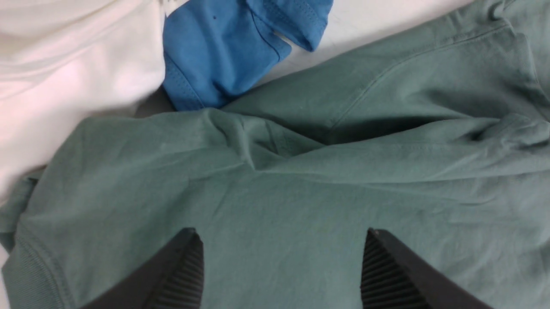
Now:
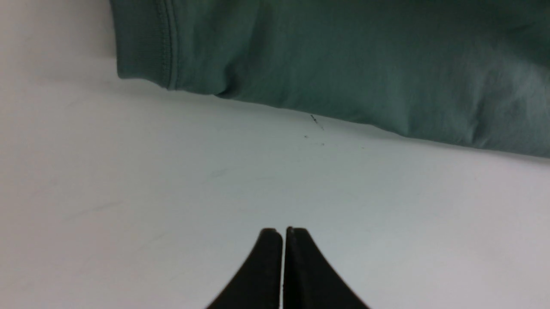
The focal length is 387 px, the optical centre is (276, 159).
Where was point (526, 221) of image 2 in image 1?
out of view
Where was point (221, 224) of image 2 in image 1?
out of view
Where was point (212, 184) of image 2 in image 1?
out of view
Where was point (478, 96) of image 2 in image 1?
out of view
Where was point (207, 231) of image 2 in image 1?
out of view
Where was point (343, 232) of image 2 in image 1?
out of view
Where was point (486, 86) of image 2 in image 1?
out of view
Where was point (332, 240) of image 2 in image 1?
out of view
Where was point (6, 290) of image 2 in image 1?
out of view
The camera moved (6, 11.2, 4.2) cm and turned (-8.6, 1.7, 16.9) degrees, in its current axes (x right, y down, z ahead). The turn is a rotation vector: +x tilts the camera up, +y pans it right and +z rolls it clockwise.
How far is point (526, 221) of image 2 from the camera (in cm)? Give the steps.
In image 1: out of view, so can't triangulate
Estimated depth ≈ 37.4 cm
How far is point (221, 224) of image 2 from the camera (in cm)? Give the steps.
In image 1: out of view, so can't triangulate
Estimated depth ≈ 25.4 cm
